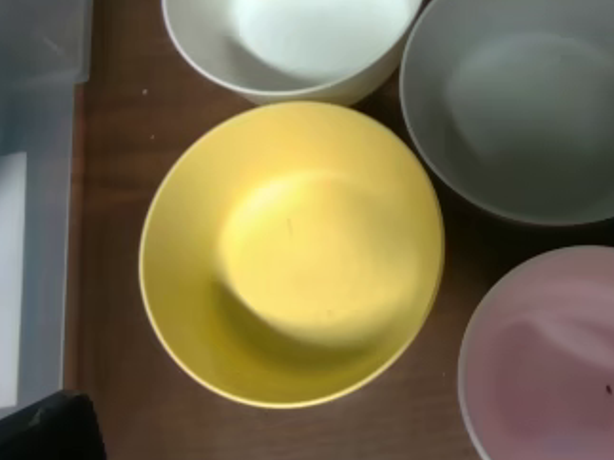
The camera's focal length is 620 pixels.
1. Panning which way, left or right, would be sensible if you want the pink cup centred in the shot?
right
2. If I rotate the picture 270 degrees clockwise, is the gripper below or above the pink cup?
below
